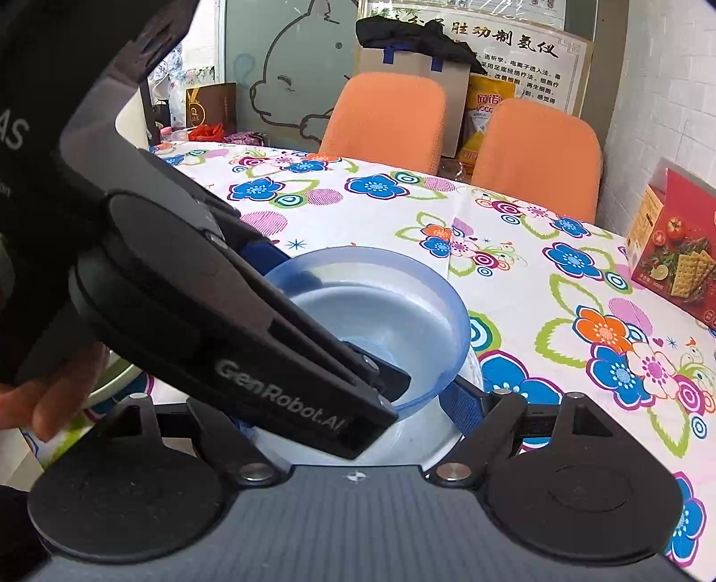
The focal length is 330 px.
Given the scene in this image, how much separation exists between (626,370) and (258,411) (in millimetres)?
297

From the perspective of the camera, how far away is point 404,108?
82.9 centimetres

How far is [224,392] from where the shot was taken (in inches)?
2.42

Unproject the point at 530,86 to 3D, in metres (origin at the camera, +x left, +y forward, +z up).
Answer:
(-0.665, 0.997, 0.789)

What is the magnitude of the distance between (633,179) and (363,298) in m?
1.05

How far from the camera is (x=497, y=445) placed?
6.5cm

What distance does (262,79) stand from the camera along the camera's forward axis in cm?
144.4

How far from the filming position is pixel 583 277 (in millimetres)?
318

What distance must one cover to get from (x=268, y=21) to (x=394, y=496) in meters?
1.86

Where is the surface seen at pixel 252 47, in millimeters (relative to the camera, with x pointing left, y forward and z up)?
(546, 1340, 1261)

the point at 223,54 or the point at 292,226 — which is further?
the point at 223,54

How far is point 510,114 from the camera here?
29.96 inches

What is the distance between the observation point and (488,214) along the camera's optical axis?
1.360 ft

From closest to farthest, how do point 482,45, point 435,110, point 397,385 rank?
point 397,385 < point 435,110 < point 482,45

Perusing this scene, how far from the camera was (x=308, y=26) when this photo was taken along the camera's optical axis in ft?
3.92

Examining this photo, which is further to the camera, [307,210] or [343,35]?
[343,35]

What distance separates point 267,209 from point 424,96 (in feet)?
2.20
